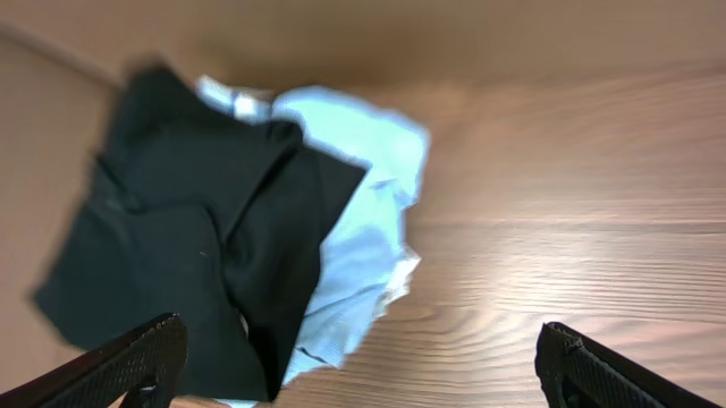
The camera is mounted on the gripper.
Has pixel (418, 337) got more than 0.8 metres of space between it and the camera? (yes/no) No
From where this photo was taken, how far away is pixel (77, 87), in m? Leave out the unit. 0.490
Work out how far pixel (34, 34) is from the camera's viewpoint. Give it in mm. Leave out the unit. 355
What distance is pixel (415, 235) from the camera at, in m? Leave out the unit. 0.407
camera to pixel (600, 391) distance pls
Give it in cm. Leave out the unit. 7.1
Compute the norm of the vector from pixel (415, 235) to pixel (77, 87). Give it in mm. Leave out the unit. 488
